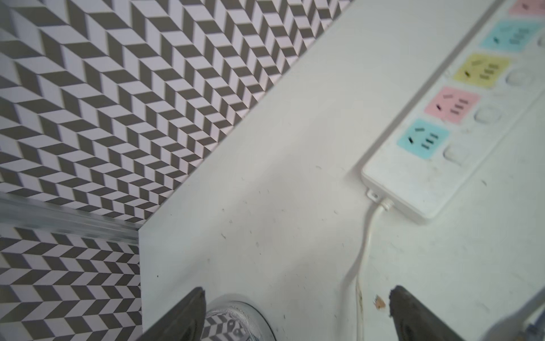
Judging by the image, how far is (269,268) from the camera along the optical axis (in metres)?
0.250

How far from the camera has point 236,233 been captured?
303 mm

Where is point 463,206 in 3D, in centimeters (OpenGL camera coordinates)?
(16.4, -2.0, -18.1)

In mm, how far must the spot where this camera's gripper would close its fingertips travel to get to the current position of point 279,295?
155

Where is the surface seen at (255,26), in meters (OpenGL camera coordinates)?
(-0.063, 0.269, -0.350)

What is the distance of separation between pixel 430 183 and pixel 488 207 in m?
0.054

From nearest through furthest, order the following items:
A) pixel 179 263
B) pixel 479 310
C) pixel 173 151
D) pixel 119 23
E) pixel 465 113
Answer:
pixel 479 310 < pixel 465 113 < pixel 119 23 < pixel 179 263 < pixel 173 151

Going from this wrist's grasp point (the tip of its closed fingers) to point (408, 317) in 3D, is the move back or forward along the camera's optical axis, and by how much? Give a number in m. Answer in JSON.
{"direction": "back", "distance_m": 0.021}

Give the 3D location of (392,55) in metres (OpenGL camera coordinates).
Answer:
(0.154, 0.180, -0.286)

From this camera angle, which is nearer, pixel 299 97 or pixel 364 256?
pixel 364 256

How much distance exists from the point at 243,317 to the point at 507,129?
319mm

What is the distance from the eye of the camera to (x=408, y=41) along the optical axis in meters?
0.282

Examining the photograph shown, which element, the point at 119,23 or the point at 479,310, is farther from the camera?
the point at 119,23

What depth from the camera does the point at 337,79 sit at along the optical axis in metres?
0.324

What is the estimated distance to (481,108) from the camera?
183mm

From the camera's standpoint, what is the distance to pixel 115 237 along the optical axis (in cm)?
38.9

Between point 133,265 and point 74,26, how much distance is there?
37.6 centimetres

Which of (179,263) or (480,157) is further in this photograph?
(179,263)

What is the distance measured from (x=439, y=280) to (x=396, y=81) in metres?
0.235

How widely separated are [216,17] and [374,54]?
0.265 meters

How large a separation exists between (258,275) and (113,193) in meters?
0.374

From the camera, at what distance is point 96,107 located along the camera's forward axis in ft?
1.014

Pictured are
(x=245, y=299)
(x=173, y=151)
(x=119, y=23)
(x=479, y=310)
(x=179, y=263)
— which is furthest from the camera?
(x=173, y=151)

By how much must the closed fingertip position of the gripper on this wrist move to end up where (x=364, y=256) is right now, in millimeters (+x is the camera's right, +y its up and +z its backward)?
(79, -21, -107)

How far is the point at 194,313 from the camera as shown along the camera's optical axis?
0.254ft

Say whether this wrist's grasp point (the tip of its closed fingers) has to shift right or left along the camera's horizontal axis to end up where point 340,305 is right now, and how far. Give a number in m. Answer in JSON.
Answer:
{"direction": "right", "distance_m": 0.052}

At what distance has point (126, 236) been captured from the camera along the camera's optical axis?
40.6 cm
